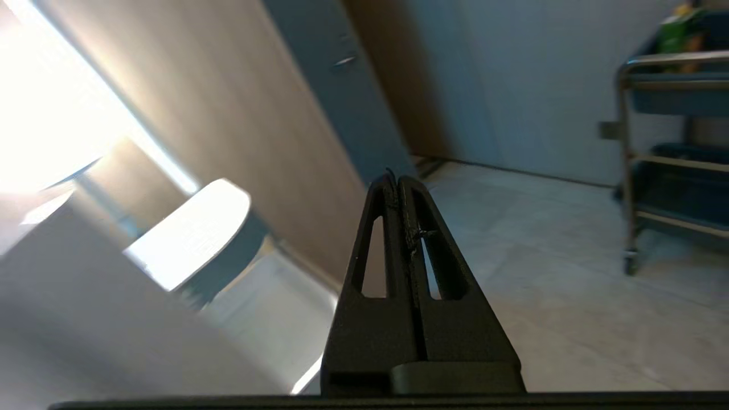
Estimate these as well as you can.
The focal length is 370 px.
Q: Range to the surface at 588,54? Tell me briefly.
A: Estimated at 1515 mm.
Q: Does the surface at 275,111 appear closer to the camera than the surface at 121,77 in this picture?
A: No.
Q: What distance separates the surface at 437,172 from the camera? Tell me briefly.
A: 2360 mm, roughly.
